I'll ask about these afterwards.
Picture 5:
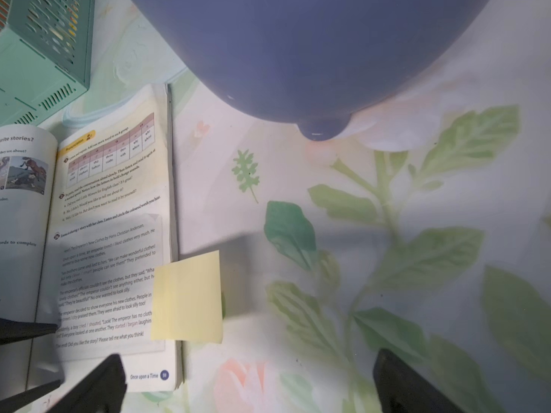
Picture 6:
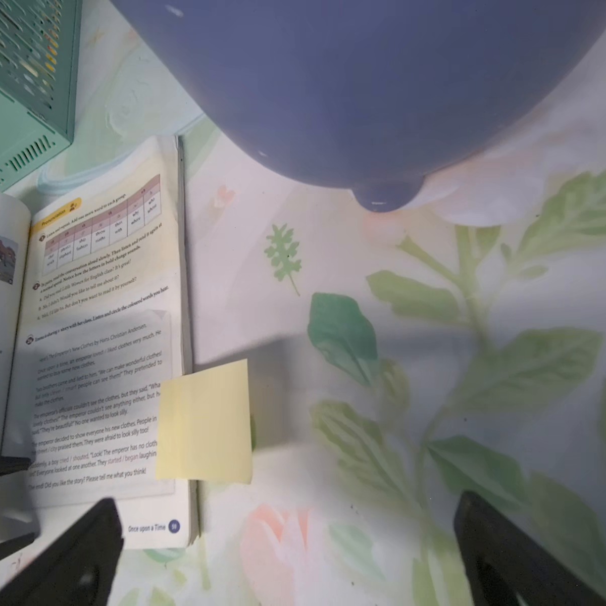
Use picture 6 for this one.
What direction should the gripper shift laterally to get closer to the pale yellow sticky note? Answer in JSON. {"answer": "left"}
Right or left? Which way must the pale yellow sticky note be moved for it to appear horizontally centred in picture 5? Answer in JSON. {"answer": "right"}
